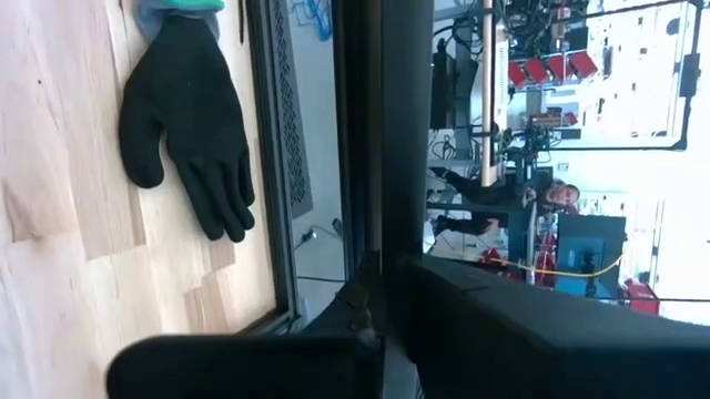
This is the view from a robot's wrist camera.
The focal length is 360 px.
Checking the surface at 119,31 against the surface at 198,135, the farther from the camera turns out to be the surface at 198,135.
By my estimate, the surface at 557,245 is 2.39 m from the camera.
Ranking the surface at 115,32 and the surface at 667,37 by depth, the farther comes out as the surface at 667,37.
